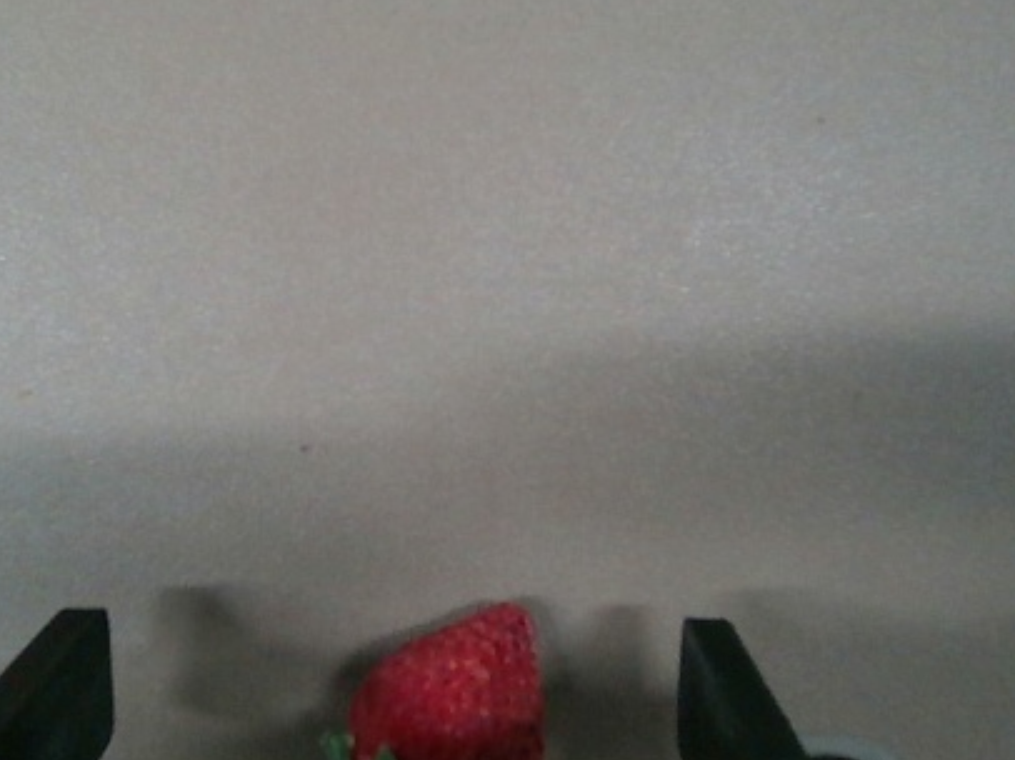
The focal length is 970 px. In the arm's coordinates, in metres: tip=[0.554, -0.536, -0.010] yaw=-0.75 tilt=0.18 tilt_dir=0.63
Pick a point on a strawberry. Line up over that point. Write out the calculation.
Strawberry: at (441, 751)
Going straight down, the gripper lands at: (397, 672)
Error right in the picture ≈ 0.007 m
Error up in the picture ≈ -0.008 m
Picture right, in the arm's axes = (cos(yaw), sin(yaw)) = (cos(-0.75), sin(-0.75)) = (0.732, -0.682)
Picture up, in the arm's axes = (-sin(yaw), cos(yaw)) = (0.682, 0.732)
Move = error right × picture right + error up × picture up = 0.007 × (0.732, -0.682) + (-0.008) × (0.682, 0.732) = (0.000, -0.011) m
New position = tip + move = (0.554, -0.536) + (0.000, -0.011) = (0.554, -0.547) m
Distance to move = √(0.000² + (-0.011)²) = 0.011 m
Lined up already (within 0.02 m)? 0.011 < 0.02, so yes
